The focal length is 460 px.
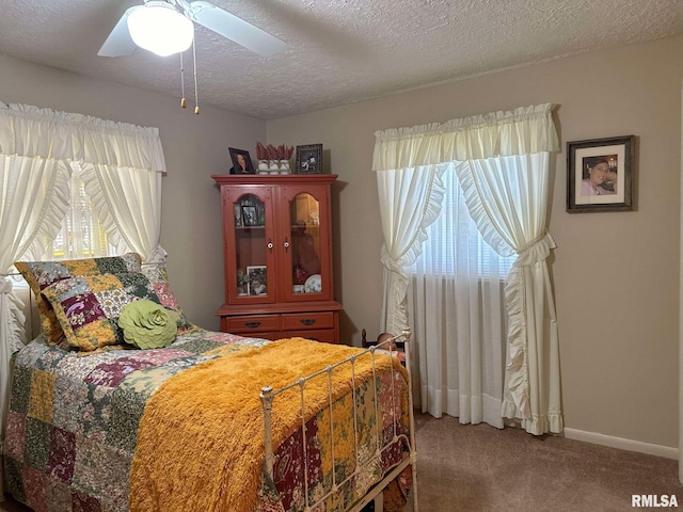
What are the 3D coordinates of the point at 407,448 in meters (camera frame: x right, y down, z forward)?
(0.32, 0.93, 2.23)

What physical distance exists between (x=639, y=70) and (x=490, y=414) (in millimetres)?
2307

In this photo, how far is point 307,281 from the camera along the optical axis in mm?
3621

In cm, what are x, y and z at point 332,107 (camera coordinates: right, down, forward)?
(-7, -122, 380)

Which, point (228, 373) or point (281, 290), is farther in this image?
point (281, 290)

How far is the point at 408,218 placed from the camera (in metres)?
3.42

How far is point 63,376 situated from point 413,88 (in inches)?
111

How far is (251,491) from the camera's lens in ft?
4.58

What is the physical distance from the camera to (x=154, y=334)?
7.88 ft

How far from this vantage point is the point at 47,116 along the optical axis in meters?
2.67

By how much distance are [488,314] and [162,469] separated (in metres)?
2.27

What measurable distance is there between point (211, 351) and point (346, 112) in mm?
2291

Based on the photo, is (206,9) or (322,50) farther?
(322,50)

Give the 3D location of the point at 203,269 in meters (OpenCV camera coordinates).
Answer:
(-1.09, 0.11, 3.67)

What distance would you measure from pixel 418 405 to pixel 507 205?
1627 millimetres

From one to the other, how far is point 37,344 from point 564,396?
10.1 ft

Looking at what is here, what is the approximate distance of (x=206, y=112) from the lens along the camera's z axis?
3.64m

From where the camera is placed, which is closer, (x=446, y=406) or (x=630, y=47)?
(x=630, y=47)

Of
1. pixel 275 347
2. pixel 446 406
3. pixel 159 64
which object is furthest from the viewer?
pixel 446 406

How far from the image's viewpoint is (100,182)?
296 centimetres

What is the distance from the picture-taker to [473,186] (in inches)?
124

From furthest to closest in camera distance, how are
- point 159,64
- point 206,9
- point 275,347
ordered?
point 159,64 → point 275,347 → point 206,9

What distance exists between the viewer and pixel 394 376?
2.15m
